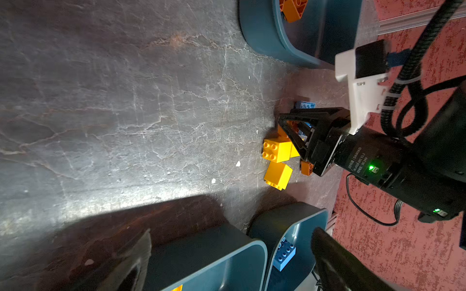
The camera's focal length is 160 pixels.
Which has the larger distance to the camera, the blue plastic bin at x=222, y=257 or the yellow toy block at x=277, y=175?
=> I'd go with the yellow toy block.
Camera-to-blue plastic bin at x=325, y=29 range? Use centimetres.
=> The blue plastic bin at x=325, y=29 sits about 32 centimeters away.
